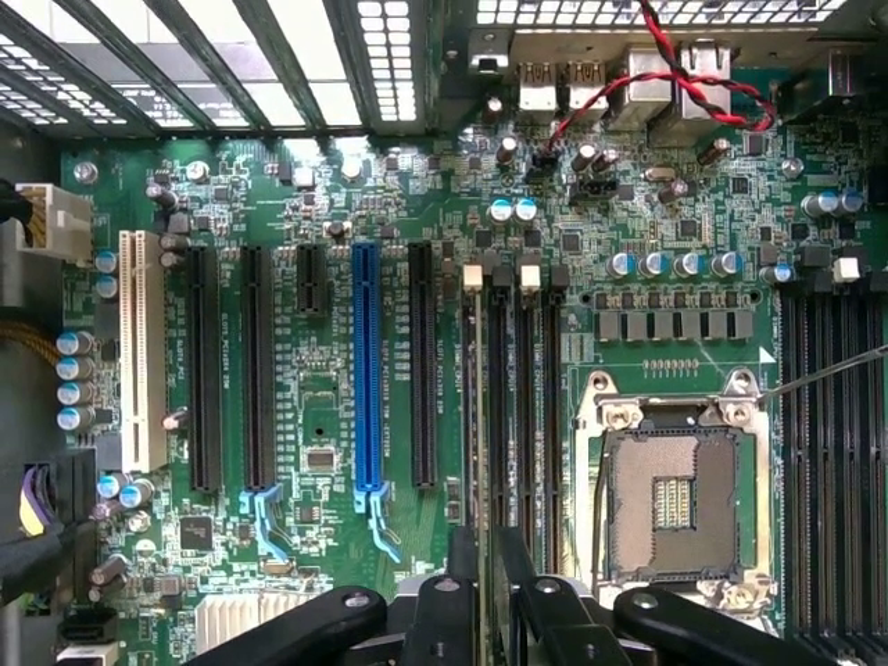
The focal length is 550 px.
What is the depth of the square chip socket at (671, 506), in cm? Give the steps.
Real span ≈ 5.8 cm
Opposite edges: (671, 429), (671, 580)
Span in pixels = 580 − 429 = 151 px
Depth = focal length × real span / span in pixels = 550 × 5.8 / 151 = 21.1 cm
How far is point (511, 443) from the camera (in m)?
0.21
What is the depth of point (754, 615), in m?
0.21
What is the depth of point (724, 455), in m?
0.21
